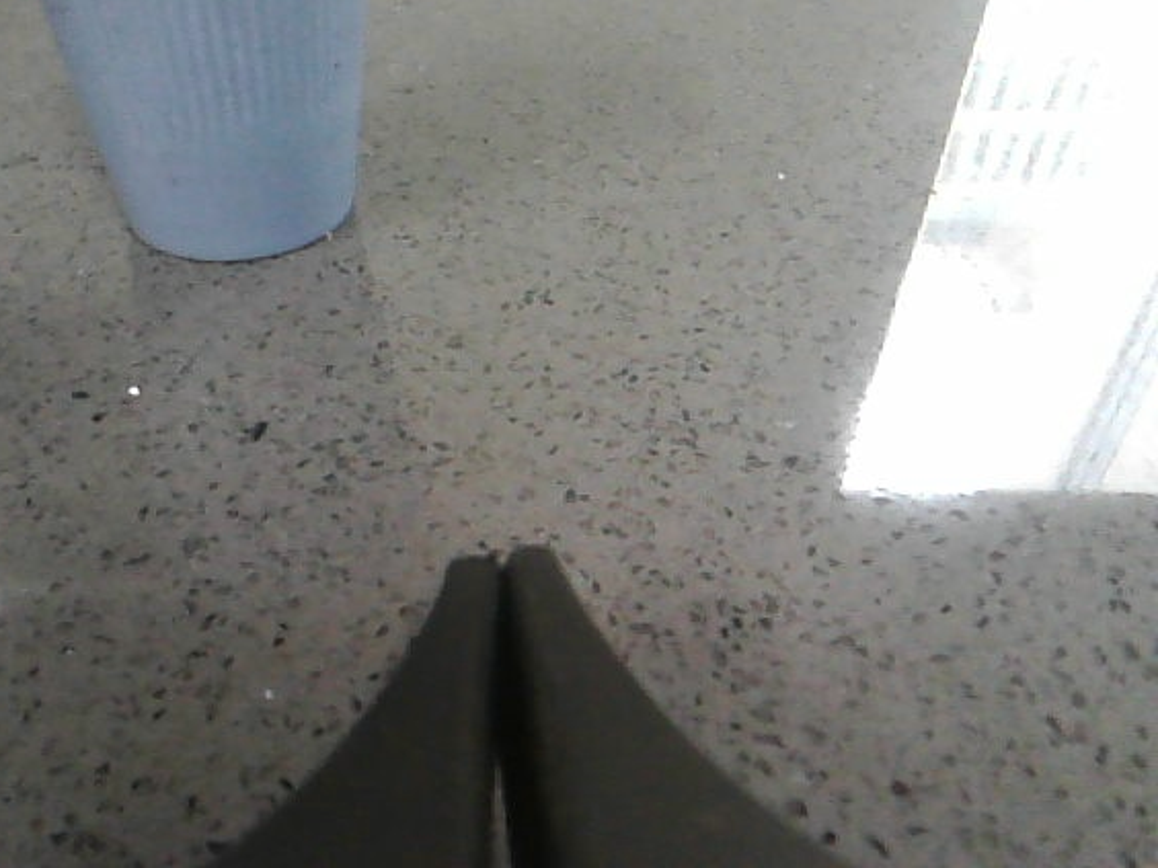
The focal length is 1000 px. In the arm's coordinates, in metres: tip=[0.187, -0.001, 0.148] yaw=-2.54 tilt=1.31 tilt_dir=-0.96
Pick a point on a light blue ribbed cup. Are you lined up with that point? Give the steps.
Light blue ribbed cup: pixel (206, 5)
Spot straight below the gripper: (521, 787)
Gap right in the image ≈ -0.056 m
Gap up in the image ≈ 0.121 m
Image right, in the arm's axes = (cos(yaw), sin(yaw)) = (cos(-2.54), sin(-2.54)) = (-0.824, -0.566)
Image up, in the arm's axes = (-sin(yaw), cos(yaw)) = (0.566, -0.824)
Move = gap right · image right + gap up · image up = -0.056 · (-0.824, -0.566) + 0.121 · (0.566, -0.824) = (0.115, -0.068) m
New position = tip + move = (0.187, -0.001) + (0.115, -0.068) = (0.302, -0.069) m
Distance to move = √(0.115² + (-0.068)²) = 0.134 m
Lined up (within 0.02 m)? 0.134 ≥ 0.02, so no
